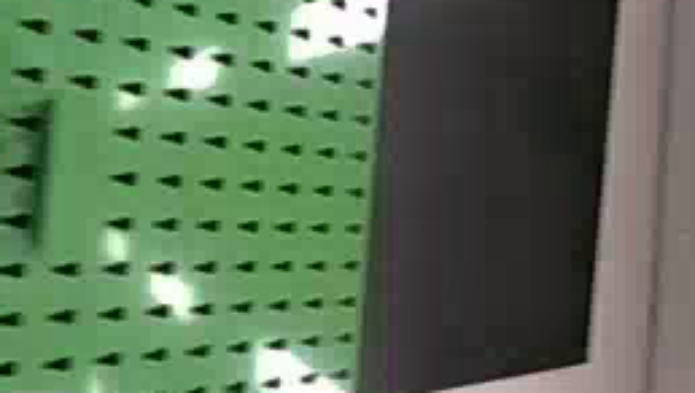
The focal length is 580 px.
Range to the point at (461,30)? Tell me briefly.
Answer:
About 95 cm.
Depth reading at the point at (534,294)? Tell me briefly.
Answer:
I'd estimate 110 cm.
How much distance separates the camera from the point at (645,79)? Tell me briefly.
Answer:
It's about 127 cm away.
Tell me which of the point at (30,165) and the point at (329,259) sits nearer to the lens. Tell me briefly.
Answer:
The point at (30,165) is closer.
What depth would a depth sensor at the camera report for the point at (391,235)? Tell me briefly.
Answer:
Around 92 cm.
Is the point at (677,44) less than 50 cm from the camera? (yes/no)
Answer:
no
